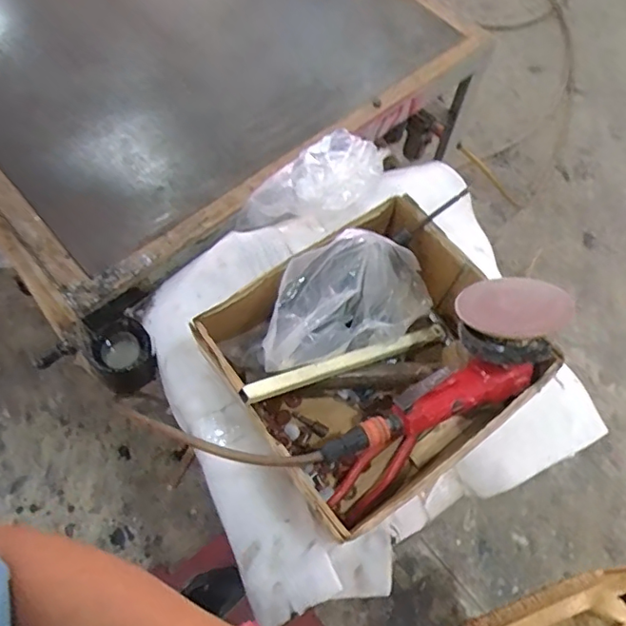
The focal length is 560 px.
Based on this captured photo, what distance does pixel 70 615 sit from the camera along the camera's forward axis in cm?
32.6

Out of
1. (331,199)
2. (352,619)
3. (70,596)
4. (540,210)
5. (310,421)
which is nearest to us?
(70,596)

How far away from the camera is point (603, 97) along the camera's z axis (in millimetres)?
1872

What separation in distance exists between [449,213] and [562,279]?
102.4cm

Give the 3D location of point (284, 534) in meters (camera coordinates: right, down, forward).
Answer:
(-0.032, 0.254, 0.638)

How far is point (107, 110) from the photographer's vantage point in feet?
3.01

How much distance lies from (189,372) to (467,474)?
1.242 feet

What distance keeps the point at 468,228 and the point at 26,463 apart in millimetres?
1232

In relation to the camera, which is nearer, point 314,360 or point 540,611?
point 314,360

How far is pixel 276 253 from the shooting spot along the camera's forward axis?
781mm

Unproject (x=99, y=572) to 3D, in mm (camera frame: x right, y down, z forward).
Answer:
(-139, 168, 361)

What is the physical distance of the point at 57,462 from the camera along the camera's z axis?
54.69 inches

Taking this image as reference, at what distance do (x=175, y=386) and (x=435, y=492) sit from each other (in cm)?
35.9

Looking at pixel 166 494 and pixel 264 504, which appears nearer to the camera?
pixel 264 504

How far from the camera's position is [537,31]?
1993 millimetres

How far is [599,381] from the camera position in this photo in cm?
148.8

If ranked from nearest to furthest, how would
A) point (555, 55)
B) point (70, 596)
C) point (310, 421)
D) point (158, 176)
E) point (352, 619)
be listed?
point (70, 596) → point (310, 421) → point (158, 176) → point (352, 619) → point (555, 55)

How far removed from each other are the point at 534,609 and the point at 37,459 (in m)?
1.19

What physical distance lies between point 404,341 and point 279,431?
0.19 meters

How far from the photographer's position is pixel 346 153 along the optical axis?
79.7 cm

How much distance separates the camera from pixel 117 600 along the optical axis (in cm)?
34.7

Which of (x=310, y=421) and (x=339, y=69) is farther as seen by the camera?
(x=339, y=69)

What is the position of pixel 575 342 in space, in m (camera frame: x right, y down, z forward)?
(0.746, 0.085, 1.582)
